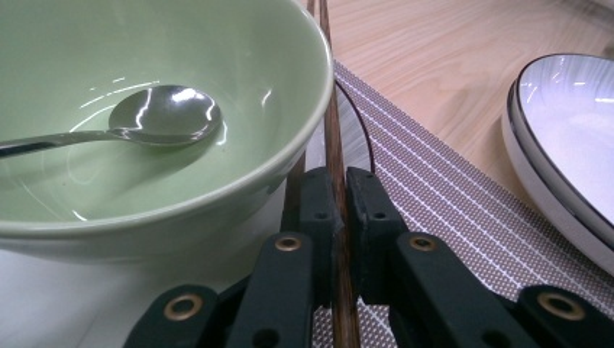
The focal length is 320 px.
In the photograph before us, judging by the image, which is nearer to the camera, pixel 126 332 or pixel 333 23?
pixel 126 332

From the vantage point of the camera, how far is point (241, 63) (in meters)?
0.14

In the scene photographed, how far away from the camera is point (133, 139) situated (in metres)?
0.12

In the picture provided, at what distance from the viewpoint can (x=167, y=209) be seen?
61mm

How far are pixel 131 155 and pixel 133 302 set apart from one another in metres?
0.06

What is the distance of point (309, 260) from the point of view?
6.4 centimetres

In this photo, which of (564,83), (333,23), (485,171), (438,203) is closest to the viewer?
(438,203)

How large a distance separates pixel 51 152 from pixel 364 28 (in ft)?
0.77

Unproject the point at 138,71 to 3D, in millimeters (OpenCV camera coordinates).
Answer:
(-80, -48, 146)

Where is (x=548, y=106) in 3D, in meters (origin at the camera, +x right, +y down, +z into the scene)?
(0.163, -0.046, 0.211)

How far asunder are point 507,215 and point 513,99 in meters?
0.07

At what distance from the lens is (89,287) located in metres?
0.11

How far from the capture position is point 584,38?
33.7 centimetres

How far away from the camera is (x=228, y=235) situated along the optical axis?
0.13 m

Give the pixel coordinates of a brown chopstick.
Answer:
(335,180)

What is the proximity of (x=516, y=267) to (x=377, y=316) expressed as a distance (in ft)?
0.27

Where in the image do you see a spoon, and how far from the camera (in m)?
(155, 121), 0.133 m

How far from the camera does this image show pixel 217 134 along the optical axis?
0.492 feet

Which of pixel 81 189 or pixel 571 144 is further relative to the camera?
pixel 571 144
